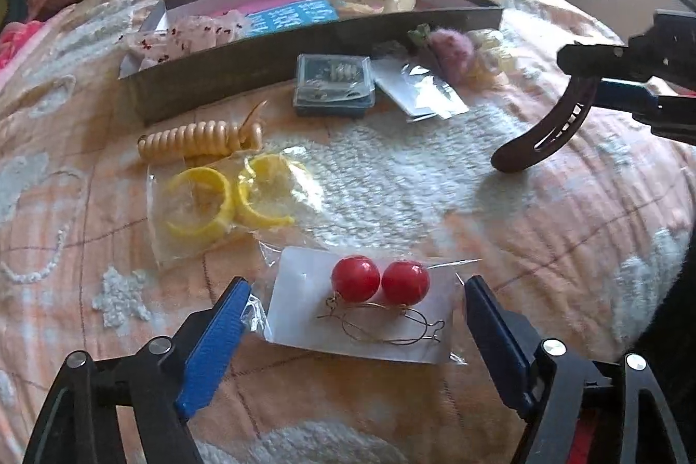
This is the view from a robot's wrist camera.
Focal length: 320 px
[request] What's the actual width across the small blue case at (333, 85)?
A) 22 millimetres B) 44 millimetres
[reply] B)
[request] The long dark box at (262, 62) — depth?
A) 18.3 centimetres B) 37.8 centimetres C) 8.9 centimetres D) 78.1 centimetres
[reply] A)
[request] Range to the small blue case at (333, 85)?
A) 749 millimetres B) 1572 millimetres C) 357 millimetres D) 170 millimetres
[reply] D)
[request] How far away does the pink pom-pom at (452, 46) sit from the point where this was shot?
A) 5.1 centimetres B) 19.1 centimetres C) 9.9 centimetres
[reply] B)
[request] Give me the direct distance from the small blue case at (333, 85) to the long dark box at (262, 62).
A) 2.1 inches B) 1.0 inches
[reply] A)
